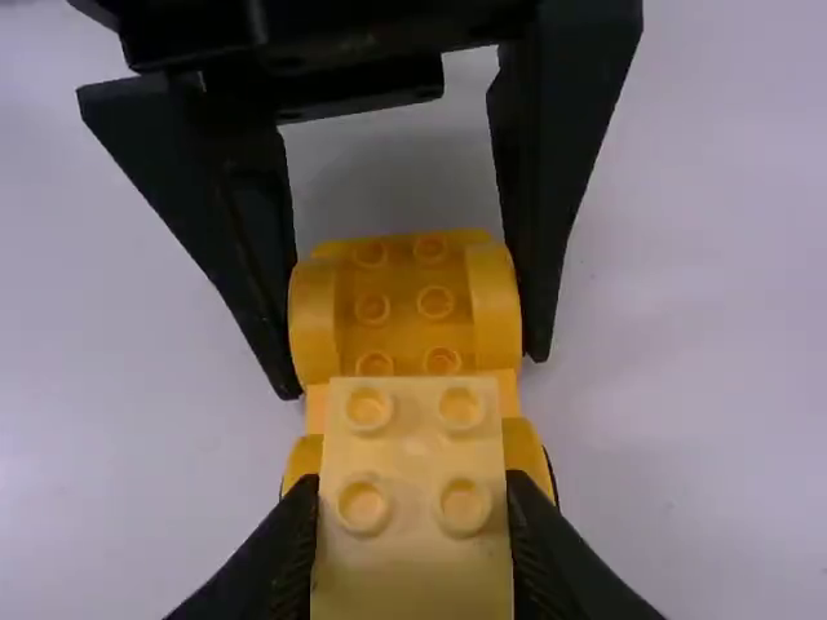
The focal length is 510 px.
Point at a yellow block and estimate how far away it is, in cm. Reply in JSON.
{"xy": [411, 548], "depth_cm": 8.0}
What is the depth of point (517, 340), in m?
0.117
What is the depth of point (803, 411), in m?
0.133
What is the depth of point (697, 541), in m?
0.122
